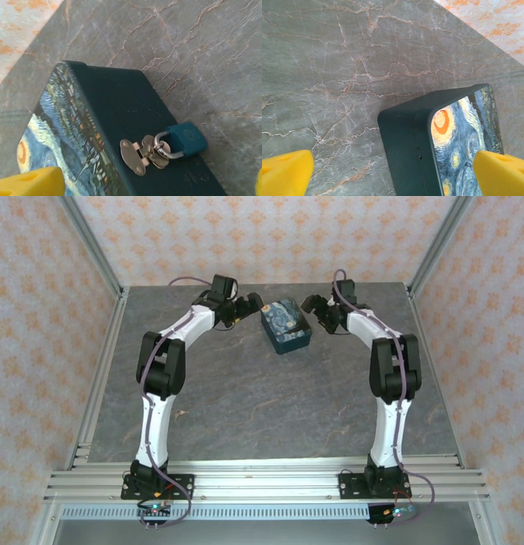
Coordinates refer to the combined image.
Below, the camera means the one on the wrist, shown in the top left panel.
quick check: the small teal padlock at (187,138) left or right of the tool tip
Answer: right
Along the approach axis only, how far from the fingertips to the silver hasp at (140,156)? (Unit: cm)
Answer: 3.3 cm
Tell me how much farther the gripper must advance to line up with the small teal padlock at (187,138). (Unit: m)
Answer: 0.057 m
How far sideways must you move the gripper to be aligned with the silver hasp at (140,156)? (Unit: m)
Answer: 0.012 m left
